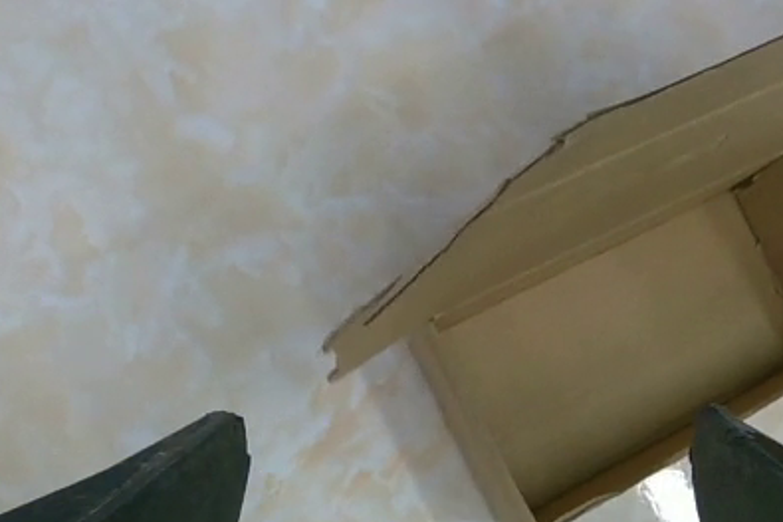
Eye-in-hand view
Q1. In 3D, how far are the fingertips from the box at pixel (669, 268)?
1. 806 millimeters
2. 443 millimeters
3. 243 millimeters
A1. 3

